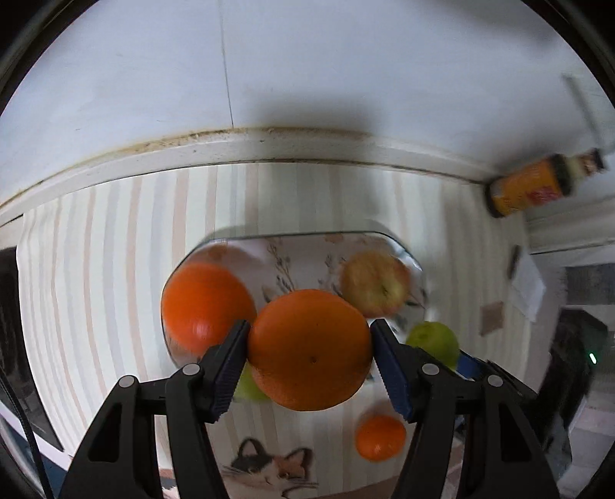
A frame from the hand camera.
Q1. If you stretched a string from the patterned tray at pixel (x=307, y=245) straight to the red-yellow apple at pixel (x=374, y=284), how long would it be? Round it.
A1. 3 inches.

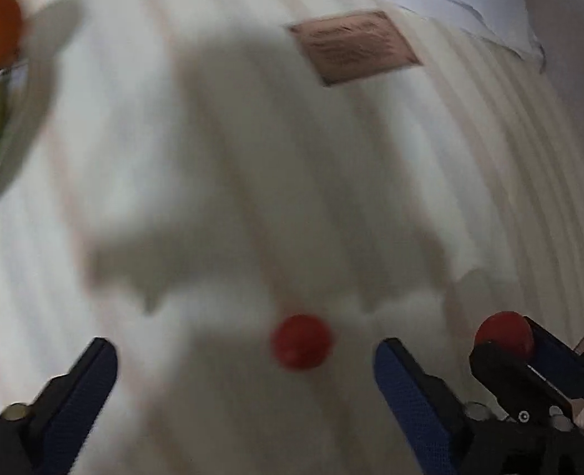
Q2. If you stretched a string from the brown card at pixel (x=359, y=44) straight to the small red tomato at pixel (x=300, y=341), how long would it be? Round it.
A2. 7 inches.

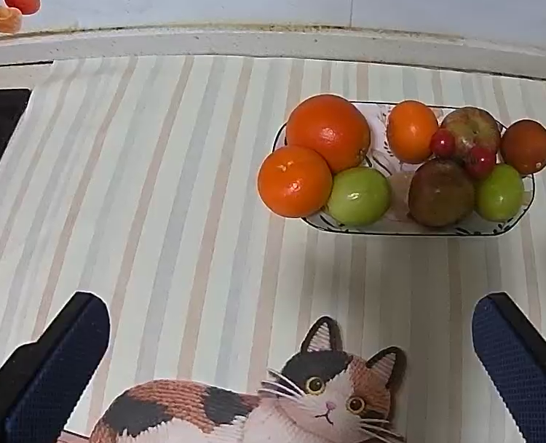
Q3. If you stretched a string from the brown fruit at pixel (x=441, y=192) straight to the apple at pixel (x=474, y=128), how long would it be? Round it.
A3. 3 inches.

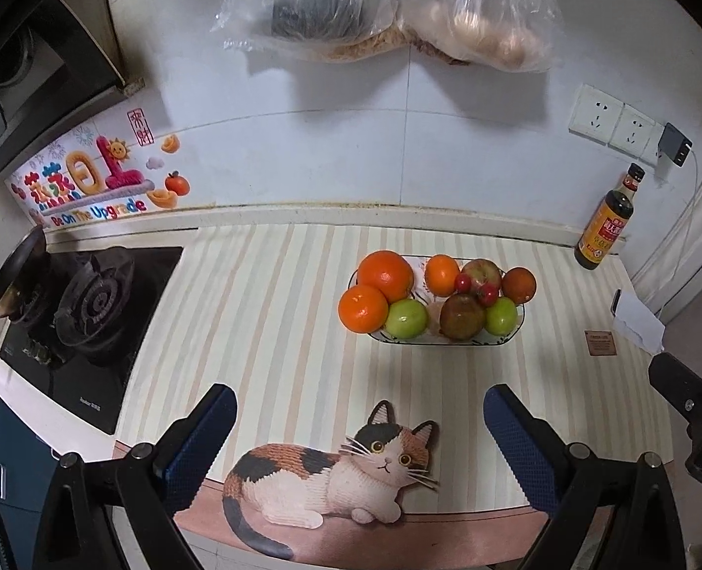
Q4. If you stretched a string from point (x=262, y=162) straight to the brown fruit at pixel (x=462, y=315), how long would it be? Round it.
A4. 16 inches.

